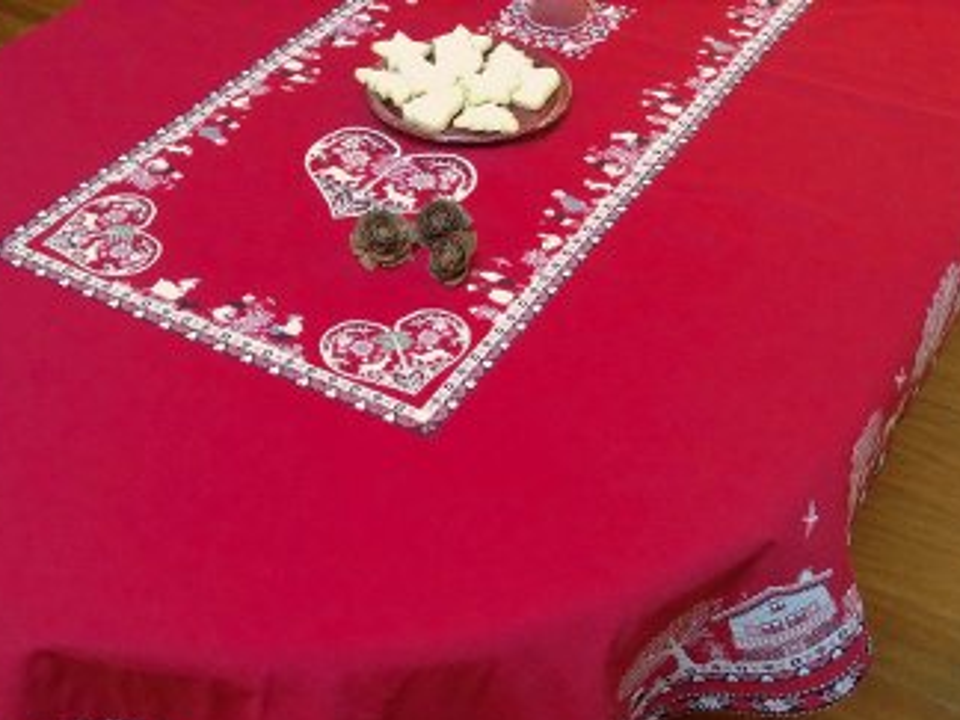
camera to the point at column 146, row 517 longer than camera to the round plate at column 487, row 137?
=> No.
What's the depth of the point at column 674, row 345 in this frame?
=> 193.4cm, roughly.
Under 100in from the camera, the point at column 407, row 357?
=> Yes.
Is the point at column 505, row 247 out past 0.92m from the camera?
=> Yes.
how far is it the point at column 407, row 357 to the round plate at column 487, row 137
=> Close to 34.8cm.
